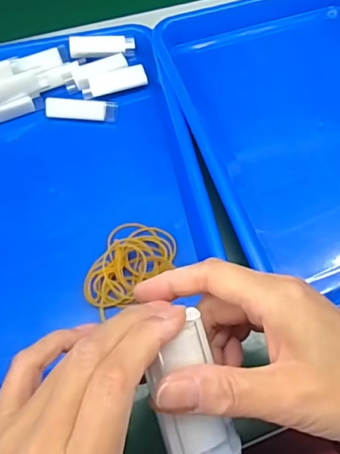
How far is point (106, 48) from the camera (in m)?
0.461
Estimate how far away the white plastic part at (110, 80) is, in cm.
45.8
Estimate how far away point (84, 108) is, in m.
0.438
